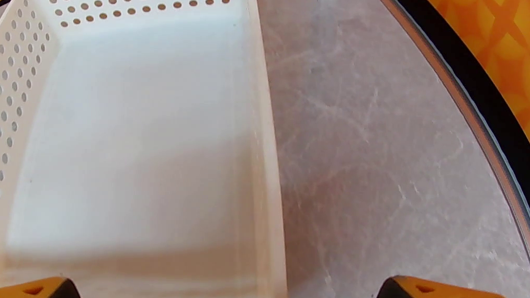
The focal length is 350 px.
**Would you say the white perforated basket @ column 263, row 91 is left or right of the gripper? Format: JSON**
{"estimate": "right"}

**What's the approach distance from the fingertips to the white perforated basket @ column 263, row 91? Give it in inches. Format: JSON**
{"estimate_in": 3.8}

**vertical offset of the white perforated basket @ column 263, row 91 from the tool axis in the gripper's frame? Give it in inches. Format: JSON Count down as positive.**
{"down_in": -0.8}

